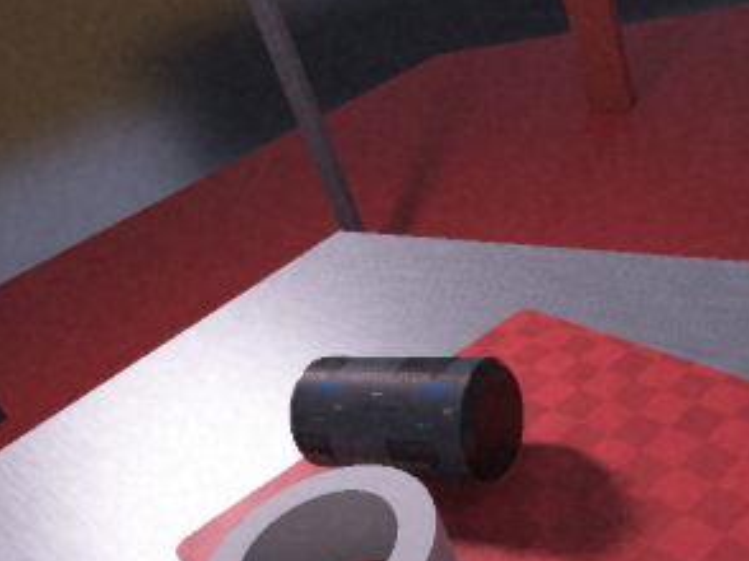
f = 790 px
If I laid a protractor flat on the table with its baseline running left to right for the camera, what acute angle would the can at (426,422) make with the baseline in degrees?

around 32°

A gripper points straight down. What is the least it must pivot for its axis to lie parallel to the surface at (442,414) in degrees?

around 43°

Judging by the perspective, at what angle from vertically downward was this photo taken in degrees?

around 68°

